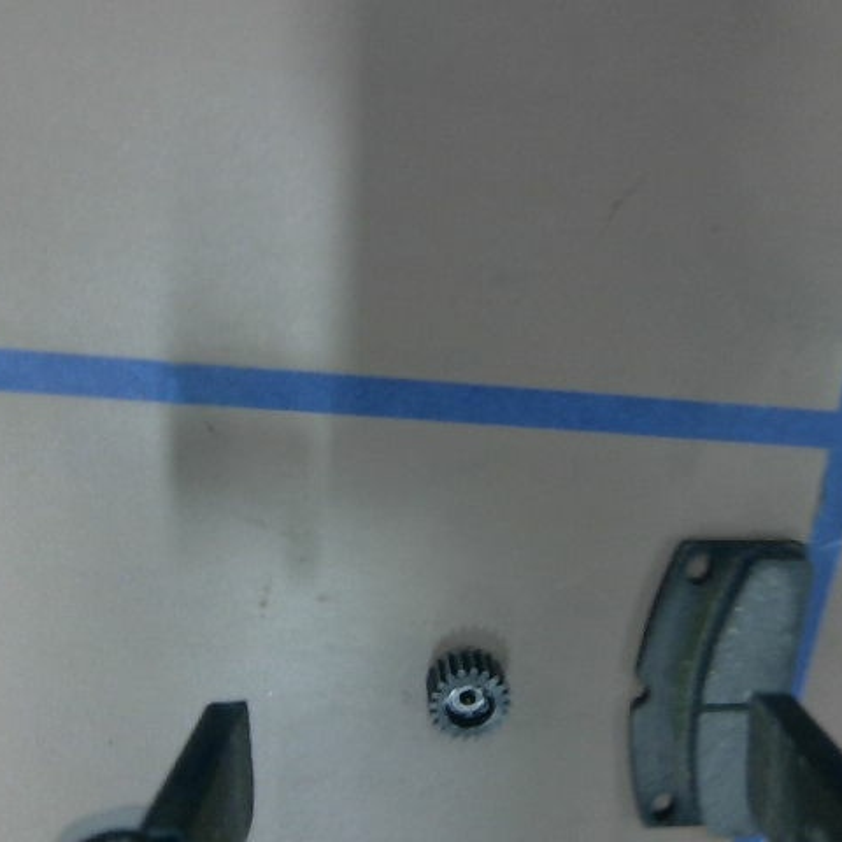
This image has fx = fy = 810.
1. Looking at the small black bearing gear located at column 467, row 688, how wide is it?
I'd put it at 22 mm.
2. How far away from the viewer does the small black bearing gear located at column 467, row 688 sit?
212 mm or so.
